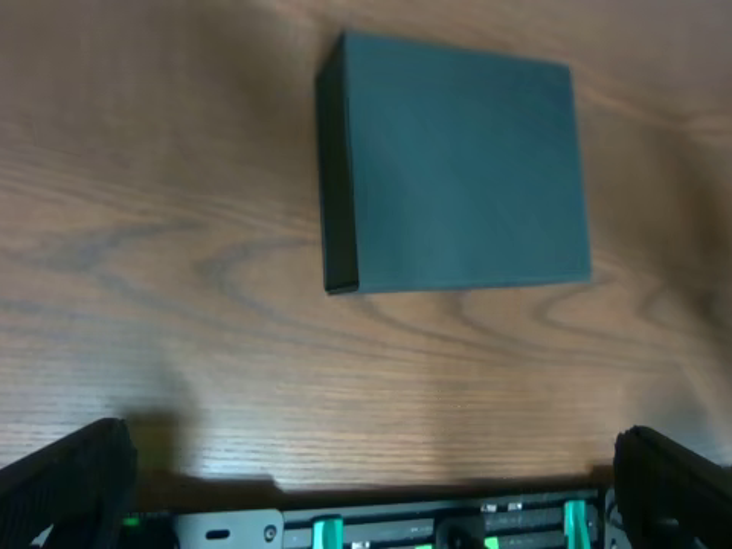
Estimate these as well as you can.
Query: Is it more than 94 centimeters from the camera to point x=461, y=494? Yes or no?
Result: No
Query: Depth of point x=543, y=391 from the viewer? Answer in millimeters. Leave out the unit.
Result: 468
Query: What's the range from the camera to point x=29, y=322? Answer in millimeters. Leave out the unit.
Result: 333
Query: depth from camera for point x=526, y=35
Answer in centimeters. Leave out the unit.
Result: 50.4
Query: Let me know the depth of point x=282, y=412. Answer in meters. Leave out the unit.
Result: 0.384
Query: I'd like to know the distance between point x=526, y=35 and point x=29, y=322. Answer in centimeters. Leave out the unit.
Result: 50.9
